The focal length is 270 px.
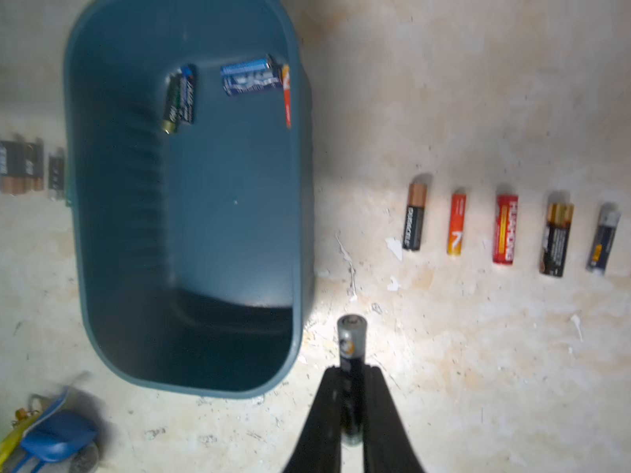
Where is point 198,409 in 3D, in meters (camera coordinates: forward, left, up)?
(0.271, 0.111, -0.156)

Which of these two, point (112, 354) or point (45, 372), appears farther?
point (45, 372)

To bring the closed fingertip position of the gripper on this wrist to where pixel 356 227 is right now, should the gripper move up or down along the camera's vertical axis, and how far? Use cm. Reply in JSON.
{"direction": "up", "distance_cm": 5.7}

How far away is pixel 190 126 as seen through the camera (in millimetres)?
241

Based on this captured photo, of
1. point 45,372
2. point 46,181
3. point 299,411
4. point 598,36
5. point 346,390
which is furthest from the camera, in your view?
point 45,372

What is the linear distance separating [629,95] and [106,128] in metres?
0.37

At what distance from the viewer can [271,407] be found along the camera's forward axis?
0.821 ft

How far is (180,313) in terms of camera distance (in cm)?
25.3

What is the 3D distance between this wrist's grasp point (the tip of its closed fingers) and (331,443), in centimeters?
3.4

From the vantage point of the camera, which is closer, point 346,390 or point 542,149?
point 346,390

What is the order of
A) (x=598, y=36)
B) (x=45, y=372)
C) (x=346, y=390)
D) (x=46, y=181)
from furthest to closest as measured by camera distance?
(x=45, y=372) > (x=46, y=181) > (x=598, y=36) > (x=346, y=390)

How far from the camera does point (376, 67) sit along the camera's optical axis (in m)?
0.20

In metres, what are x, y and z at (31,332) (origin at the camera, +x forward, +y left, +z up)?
(0.317, 0.301, -0.096)

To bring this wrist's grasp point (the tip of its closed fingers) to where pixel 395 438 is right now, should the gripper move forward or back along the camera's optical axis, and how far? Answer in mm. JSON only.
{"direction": "back", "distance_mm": 33}

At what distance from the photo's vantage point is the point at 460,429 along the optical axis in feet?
0.68

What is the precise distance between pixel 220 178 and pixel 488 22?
0.768ft

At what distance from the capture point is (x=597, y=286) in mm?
173

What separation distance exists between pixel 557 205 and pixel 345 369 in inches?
7.41

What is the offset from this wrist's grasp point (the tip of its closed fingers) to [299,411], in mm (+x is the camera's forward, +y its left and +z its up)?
(149, 27, -97)

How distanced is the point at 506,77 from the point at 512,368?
20.4 cm

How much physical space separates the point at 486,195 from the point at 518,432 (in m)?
0.18

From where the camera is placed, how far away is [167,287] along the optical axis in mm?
255

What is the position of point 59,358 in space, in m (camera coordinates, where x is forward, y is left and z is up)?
(0.310, 0.268, -0.120)

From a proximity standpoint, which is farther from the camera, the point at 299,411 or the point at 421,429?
the point at 299,411

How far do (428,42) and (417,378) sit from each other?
0.24m

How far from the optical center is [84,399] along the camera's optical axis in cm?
30.6

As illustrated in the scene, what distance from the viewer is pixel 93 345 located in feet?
0.66
